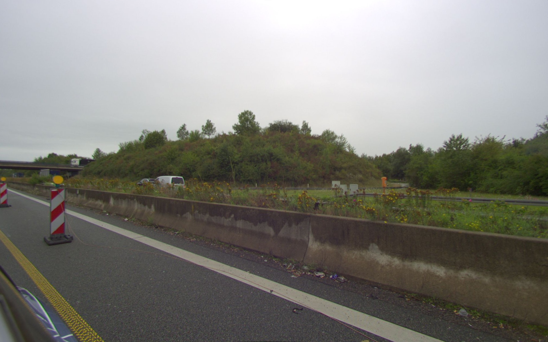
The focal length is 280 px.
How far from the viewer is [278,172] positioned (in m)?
57.7

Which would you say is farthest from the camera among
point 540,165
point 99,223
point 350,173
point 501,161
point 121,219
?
point 350,173

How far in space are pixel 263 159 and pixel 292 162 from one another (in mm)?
6530

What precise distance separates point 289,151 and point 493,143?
3992cm

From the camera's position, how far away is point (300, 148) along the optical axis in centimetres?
6996

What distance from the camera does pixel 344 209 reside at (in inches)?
199

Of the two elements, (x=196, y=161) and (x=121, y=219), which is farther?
(x=196, y=161)

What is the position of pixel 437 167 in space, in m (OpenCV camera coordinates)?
(25.79, -0.42, 43.77)

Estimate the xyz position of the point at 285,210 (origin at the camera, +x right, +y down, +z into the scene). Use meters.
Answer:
(0.32, 0.81, 5.81)

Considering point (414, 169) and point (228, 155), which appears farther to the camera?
point (228, 155)

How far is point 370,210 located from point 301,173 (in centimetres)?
5356

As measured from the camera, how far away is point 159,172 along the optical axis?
2677 inches

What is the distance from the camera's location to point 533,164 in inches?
1020

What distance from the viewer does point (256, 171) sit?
57252 millimetres

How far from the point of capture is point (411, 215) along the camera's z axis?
4906mm

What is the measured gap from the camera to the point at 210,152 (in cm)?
6530

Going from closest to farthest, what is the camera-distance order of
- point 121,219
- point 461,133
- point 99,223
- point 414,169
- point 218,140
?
point 99,223 < point 121,219 < point 461,133 < point 414,169 < point 218,140

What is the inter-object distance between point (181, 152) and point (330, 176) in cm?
3843

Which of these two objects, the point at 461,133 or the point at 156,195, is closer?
the point at 156,195

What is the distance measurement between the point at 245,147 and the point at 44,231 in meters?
53.3

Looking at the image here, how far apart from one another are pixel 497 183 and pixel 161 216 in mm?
35241

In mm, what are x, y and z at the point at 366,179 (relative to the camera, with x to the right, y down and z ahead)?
(22542, 2119, 66198)

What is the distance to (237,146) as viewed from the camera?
2645 inches
